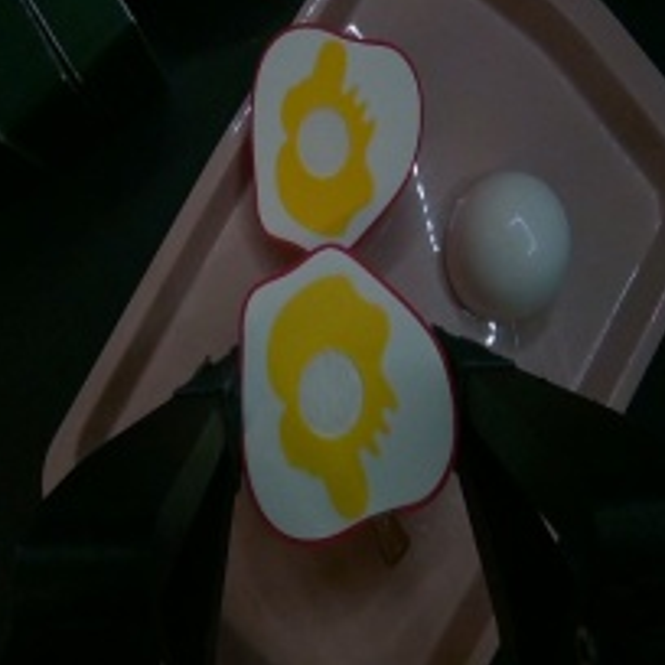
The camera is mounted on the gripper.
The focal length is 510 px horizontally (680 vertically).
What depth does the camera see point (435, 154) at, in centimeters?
17cm
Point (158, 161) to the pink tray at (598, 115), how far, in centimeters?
15cm
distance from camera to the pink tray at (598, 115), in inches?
7in
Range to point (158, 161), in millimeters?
174mm
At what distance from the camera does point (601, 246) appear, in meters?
0.17m
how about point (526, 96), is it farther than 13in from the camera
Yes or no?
No
